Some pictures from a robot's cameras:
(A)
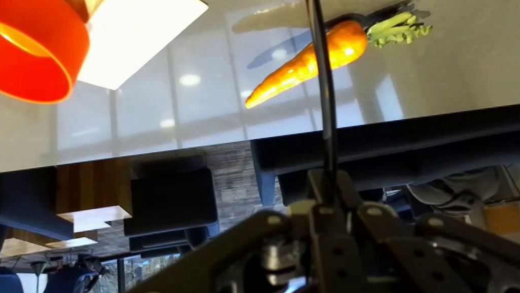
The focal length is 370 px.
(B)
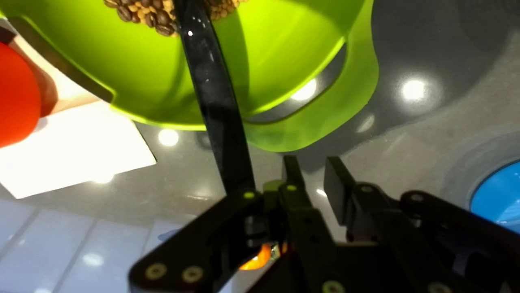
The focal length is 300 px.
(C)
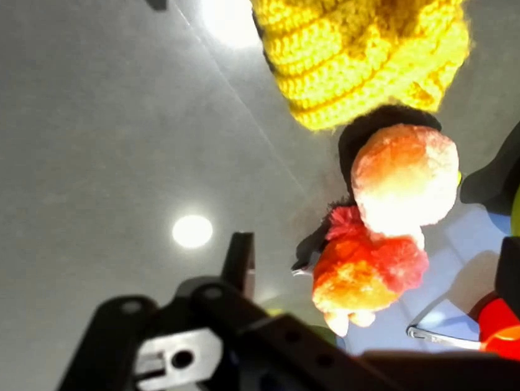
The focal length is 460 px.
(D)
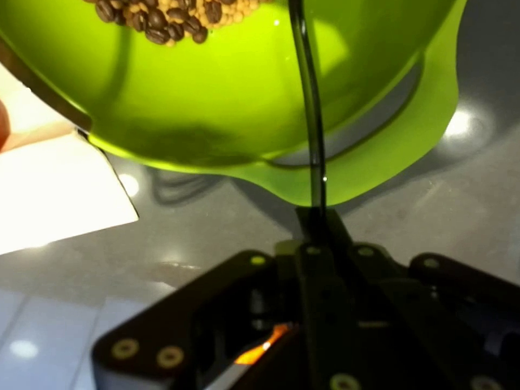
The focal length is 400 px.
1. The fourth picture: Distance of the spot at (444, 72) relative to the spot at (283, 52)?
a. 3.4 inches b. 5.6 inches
a
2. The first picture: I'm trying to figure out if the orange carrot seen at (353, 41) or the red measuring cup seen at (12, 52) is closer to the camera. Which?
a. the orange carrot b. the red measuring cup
b
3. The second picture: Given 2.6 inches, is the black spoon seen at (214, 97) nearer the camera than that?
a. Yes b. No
b
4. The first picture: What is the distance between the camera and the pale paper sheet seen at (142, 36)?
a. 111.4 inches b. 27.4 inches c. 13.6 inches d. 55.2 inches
c
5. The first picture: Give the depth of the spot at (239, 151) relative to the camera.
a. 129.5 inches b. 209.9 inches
a
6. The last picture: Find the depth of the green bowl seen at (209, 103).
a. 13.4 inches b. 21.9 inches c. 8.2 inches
c
